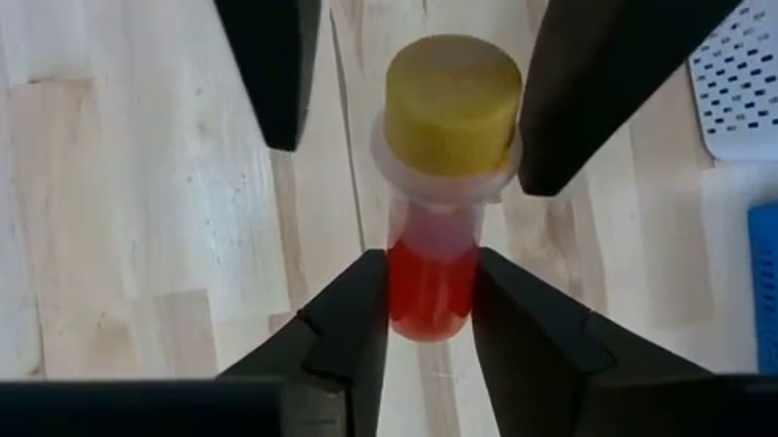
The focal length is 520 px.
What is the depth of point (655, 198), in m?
0.323
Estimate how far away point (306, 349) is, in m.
0.065
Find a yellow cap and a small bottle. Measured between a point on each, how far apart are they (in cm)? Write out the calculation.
Yellow cap: pixel (453, 83), depth ~ 5.9 cm
Small bottle: pixel (444, 143), depth ~ 5.8 cm
Gap across the image ~ 0.7 cm
Depth gap = 5.9 - 5.8 = 0.1 cm
Straight-line distance = sqrt(gap across the image**2 + depth gap**2) = sqrt(0.7**2 + 0.1**2) = 0.7 cm
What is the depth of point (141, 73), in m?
0.281
